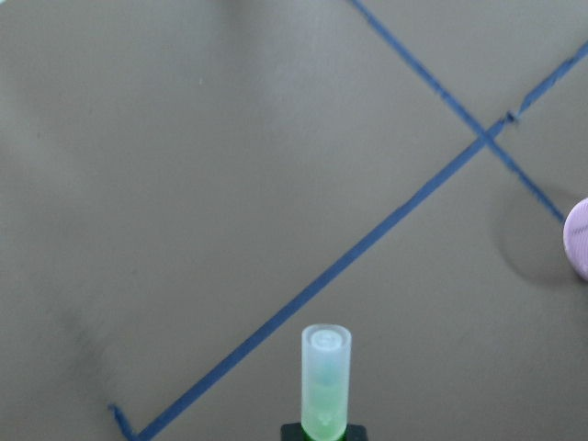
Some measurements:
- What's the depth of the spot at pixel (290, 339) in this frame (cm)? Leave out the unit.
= 34.8
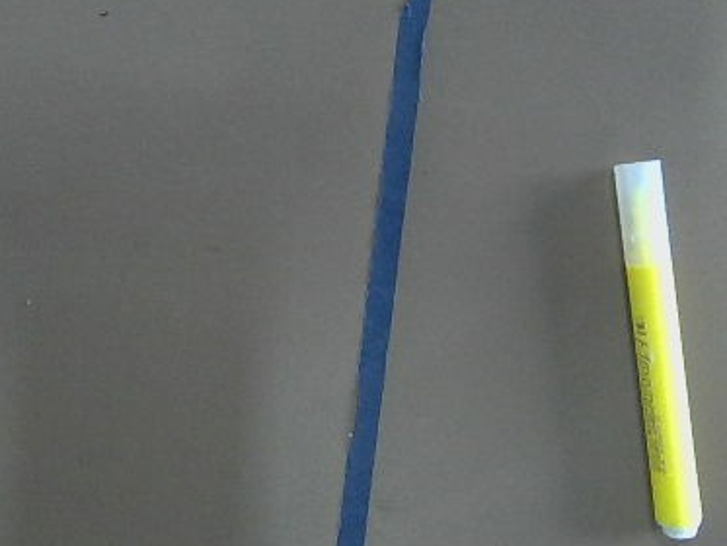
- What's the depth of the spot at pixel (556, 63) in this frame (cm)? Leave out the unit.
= 31.5
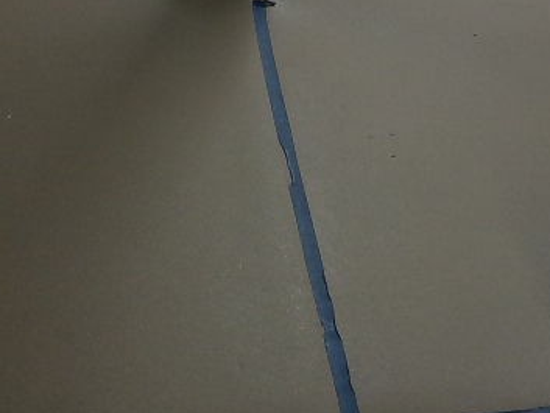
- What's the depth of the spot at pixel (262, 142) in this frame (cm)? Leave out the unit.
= 47.5
